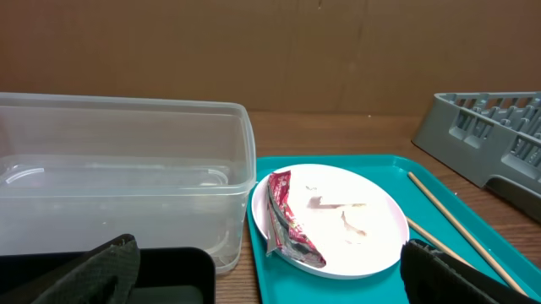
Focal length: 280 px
Looking at this frame, should the TCP go left to align with the large white plate @ (359,261)? no
Ignoring left-right and up-down, how far ahead of the fingers along the tool axis is the large white plate @ (359,261)? Roughly is fine. 139 mm
wrist view, how much up or down to line the jaws with the large white plate @ (359,261)? Roughly is fine. 159 mm down
